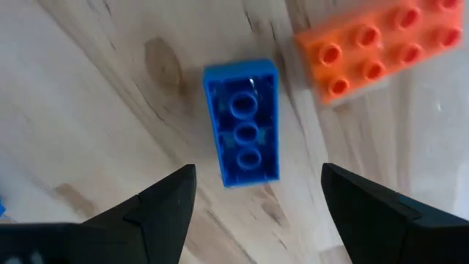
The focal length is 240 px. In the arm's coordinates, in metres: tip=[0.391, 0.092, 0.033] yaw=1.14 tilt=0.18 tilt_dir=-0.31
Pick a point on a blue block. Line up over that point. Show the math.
Blue block: pixel (242, 122)
Going straight down, the gripper lands at: (258, 151)
Error right in the image ≈ -0.008 m
Error up in the image ≈ 0.018 m
Image right, in the arm's axes = (cos(yaw), sin(yaw)) = (cos(1.14), sin(1.14)) = (0.418, 0.909)
Image up, in the arm's axes = (-sin(yaw), cos(yaw)) = (-0.909, 0.418)
Move = error right · image right + error up · image up = -0.008 · (0.418, 0.909) + 0.018 · (-0.909, 0.418) = (-0.020, 0.000) m
Goal = tip + move = (0.391, 0.092) + (-0.020, 0.000) = (0.371, 0.092) m
Distance to move = √((-0.020)² + 0.000²) = 0.02000 m
Already lined up (within 0.02 m)? 0.02000 ≥ 0.02, so no
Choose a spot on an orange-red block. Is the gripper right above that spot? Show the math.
Orange-red block: pixel (377, 48)
Going straight down, the gripper lands at: (258, 151)
Error right in the image ≈ 0.052 m
Error up in the image ≈ 0.050 m
Image right, in the arm's axes = (cos(yaw), sin(yaw)) = (cos(1.14), sin(1.14)) = (0.418, 0.909)
Image up, in the arm's axes = (-sin(yaw), cos(yaw)) = (-0.909, 0.418)
Move = error right · image right + error up · image up = 0.052 · (0.418, 0.909) + 0.050 · (-0.909, 0.418) = (-0.024, 0.068) m
Goal = tip + move = (0.391, 0.092) + (-0.024, 0.068) = (0.367, 0.160) m
Distance to move = √((-0.024)² + 0.068²) = 0.072 m
Lined up (within 0.02 m)? 0.072 ≥ 0.02, so no
